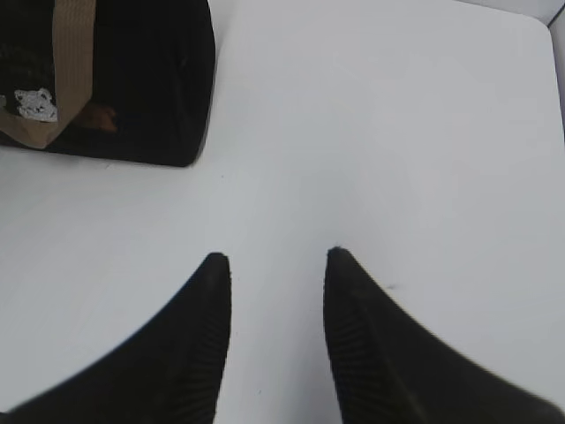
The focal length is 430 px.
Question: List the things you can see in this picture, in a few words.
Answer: White table, black object with tan strip, dark gripper fingers

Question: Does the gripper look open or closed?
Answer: The gripper looks open, with a gap between its two fingers.

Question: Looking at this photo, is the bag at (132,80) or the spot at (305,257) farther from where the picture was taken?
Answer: spot at (305,257)

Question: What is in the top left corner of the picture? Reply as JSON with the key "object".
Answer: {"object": "black bag-like item with a tan strip"}

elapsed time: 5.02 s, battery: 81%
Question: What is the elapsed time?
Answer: 5.02 s

